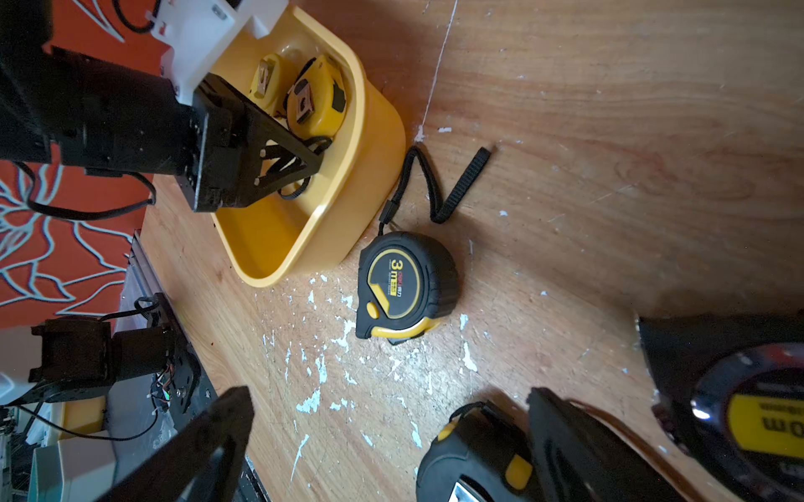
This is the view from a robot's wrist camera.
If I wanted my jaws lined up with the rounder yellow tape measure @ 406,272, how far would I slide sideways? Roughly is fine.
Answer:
right by 6 millimeters
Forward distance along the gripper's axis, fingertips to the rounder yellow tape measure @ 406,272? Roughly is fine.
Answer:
76 millimeters
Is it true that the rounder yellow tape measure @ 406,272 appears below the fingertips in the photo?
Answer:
no
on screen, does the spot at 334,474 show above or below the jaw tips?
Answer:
below
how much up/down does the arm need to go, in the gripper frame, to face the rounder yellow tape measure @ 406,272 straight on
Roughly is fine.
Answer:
up by 2 millimeters
